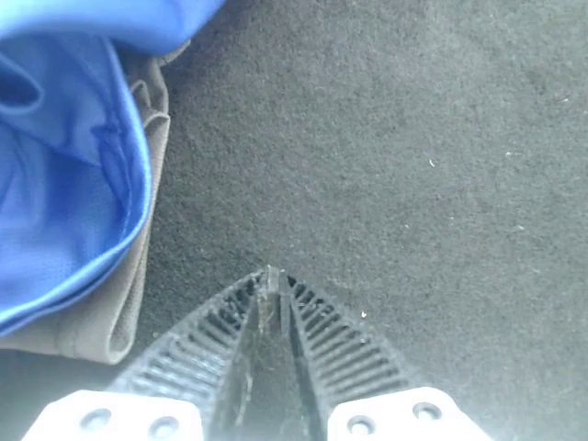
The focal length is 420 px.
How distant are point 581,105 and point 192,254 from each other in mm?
142

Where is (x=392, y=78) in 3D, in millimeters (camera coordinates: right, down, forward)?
(37, -48, 148)

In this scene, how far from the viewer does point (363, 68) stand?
0.490ft

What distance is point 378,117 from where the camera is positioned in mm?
146

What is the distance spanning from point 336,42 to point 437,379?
0.394 feet

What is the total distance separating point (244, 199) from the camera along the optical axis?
0.145m

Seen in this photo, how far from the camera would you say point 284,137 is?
0.485 feet

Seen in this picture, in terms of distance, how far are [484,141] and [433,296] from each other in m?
0.056

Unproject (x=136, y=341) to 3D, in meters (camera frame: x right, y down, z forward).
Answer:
(-0.051, 0.043, 0.141)

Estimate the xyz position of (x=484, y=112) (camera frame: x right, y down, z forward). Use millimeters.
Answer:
(67, -35, 144)

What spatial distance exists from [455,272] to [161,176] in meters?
0.106

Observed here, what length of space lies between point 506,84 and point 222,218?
0.356 feet

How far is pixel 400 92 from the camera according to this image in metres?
0.147

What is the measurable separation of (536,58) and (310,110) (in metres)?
0.080

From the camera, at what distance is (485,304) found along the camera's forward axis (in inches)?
5.33

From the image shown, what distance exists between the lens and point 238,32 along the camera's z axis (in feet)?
0.509

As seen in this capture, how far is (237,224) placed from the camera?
0.144m

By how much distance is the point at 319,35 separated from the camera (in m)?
0.153
